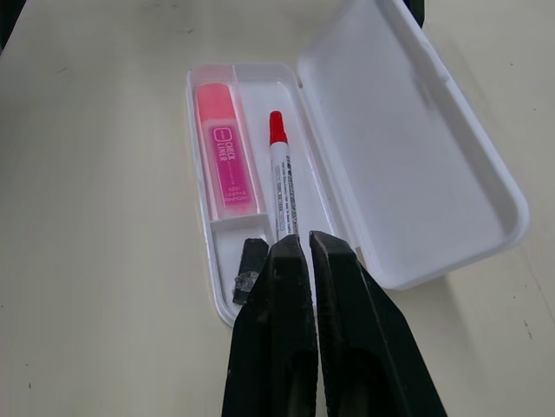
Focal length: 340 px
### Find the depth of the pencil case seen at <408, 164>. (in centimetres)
Maybe 19.2 centimetres.

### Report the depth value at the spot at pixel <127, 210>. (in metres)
It's about 0.211 metres away.

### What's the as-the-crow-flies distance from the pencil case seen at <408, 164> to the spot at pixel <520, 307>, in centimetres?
13.3 centimetres

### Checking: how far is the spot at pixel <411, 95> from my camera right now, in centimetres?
The camera is 19.2 centimetres from the spot at pixel <411, 95>.

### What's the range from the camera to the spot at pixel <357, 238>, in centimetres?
About 21.6 centimetres from the camera.

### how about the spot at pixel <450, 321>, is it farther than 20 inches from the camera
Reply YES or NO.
NO

